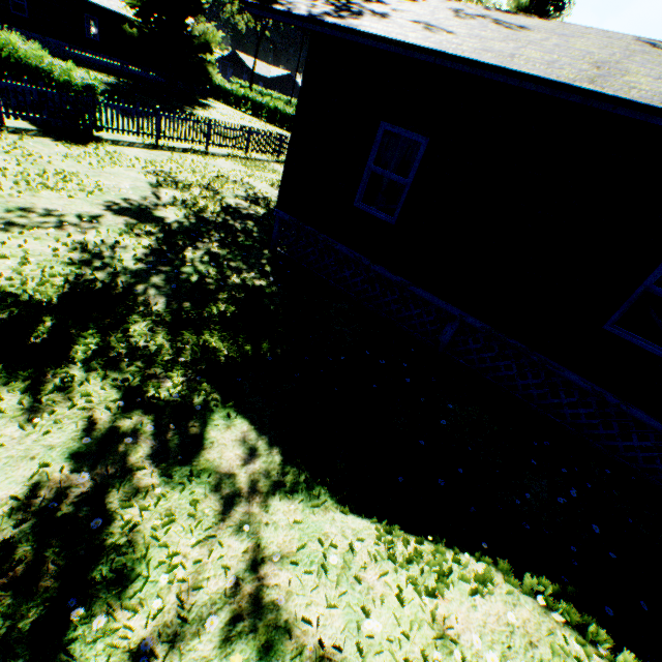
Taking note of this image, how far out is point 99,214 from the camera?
7500 mm

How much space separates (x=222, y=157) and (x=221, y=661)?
58.5 ft

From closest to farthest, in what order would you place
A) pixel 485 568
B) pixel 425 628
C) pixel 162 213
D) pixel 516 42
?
pixel 425 628
pixel 485 568
pixel 516 42
pixel 162 213

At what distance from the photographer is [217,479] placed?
3510 mm

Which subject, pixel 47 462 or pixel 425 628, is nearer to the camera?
pixel 425 628

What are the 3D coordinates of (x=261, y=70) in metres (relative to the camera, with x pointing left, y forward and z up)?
(14.74, 69.88, 54.92)

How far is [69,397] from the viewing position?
146 inches

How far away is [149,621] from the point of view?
2.50 m

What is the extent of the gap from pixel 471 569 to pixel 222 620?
7.22 ft

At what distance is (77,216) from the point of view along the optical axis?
23.3 feet

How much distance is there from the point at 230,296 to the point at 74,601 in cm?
473

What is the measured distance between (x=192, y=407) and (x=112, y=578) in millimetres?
1797

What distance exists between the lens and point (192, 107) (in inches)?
1105

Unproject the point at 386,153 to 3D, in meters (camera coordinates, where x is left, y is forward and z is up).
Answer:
(-1.80, 10.75, 5.76)

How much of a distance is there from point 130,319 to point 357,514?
4.17 metres

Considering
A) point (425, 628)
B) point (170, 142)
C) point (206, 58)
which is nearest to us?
point (425, 628)

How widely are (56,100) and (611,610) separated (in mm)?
17556

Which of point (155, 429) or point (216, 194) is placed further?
point (216, 194)

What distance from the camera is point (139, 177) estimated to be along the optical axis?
10234 millimetres

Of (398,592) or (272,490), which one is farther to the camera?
(272,490)

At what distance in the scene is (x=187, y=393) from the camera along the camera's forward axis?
4273 mm

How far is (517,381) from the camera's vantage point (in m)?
6.39

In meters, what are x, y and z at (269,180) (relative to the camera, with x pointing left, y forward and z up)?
(2.72, 14.65, 6.66)
